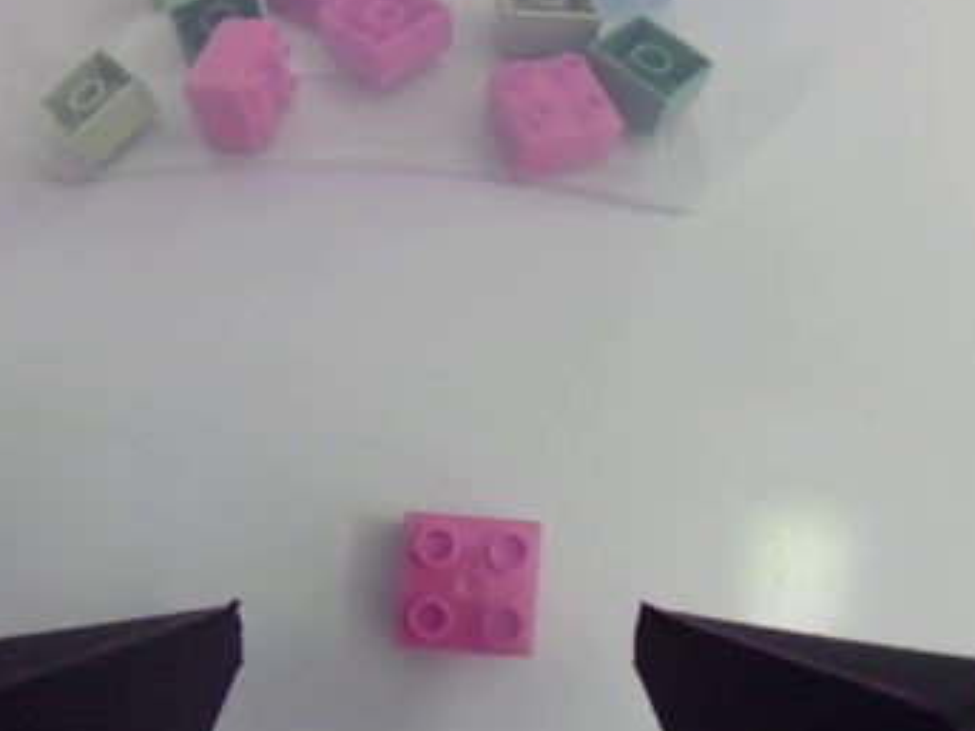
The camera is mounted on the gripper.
Weighing the pink brick at (467,556) against the green brick at (652,66) for camera distance, the nearer is the pink brick.
The span of the pink brick at (467,556) from edge to edge is 0.031 m.
